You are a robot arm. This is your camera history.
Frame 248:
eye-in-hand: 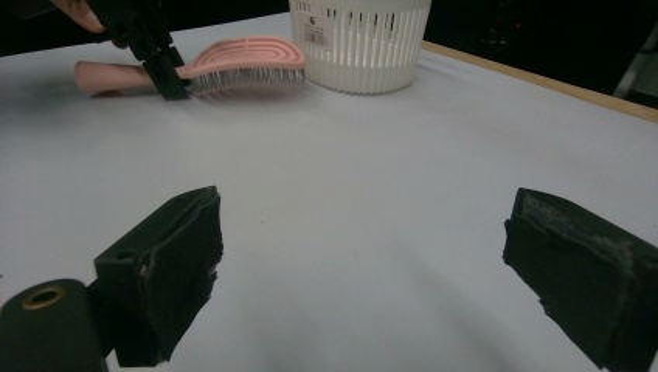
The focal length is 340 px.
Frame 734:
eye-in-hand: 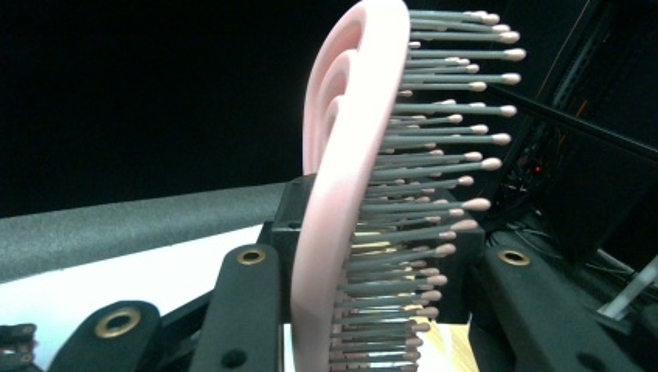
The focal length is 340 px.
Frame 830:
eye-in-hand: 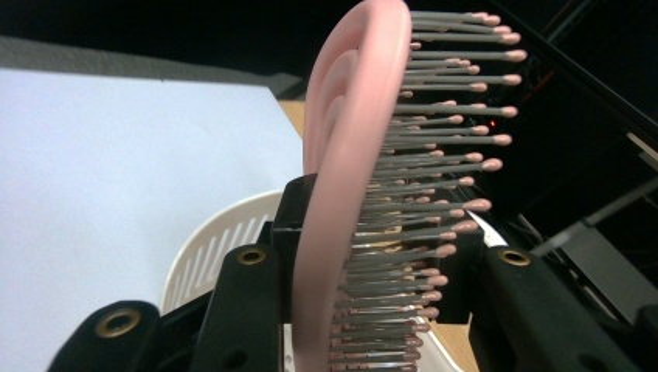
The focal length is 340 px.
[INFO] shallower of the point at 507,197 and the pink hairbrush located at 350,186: pink hairbrush located at 350,186
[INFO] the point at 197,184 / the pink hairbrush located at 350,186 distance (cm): 24.5
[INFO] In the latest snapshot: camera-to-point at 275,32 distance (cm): 126.2
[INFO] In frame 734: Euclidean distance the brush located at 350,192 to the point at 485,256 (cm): 3.8
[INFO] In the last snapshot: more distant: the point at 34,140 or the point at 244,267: point at 34,140
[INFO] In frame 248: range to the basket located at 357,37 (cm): 32.3
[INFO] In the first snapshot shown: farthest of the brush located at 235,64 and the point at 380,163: brush located at 235,64
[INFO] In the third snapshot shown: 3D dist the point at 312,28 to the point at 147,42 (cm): 58.6
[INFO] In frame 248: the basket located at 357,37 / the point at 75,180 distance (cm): 26.5
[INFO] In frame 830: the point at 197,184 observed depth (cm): 27.6
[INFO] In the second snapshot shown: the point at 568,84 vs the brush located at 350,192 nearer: brush located at 350,192
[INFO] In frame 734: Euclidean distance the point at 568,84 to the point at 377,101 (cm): 211.0
